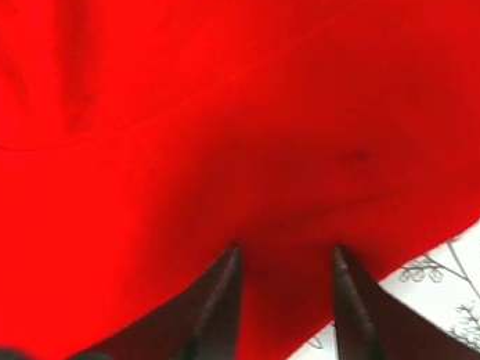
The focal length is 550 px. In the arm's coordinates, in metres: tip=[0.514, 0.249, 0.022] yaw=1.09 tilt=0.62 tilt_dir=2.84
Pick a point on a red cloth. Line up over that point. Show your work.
Red cloth: at (132, 61)
Where the gripper would land: (285, 258)
Error right in the picture ≈ -0.038 m
Error up in the picture ≈ 0.053 m
Picture right, in the arm's axes = (cos(yaw), sin(yaw)) = (cos(1.09), sin(1.09)) = (0.462, 0.887)
Picture up, in the arm's axes = (-sin(yaw), cos(yaw)) = (-0.887, 0.462)
Move = error right * picture right + error up * picture up = -0.038 * (0.462, 0.887) + 0.053 * (-0.887, 0.462) = (-0.065, -0.009) m
Target = tip + move = (0.514, 0.249) + (-0.065, -0.009) = (0.449, 0.240) m
Distance to move = sqrt((-0.065)^2 + (-0.009)^2) = 0.066 m
Lined up before moving (within 0.02 m)? 0.066 >= 0.02, so no
